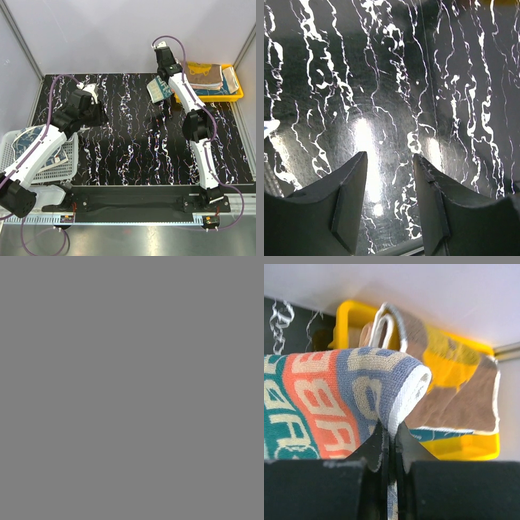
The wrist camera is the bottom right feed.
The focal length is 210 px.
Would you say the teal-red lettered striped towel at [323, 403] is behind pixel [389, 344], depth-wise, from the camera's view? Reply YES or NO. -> NO
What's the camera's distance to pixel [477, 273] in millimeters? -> I'd estimate 226 millimeters.
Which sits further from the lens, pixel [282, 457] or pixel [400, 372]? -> Pixel [282, 457] is farther.
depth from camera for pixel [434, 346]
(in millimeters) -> 259 millimeters.
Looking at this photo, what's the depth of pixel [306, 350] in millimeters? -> I'd estimate 293 millimeters.
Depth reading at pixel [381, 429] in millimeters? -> Its depth is about 116 millimeters.
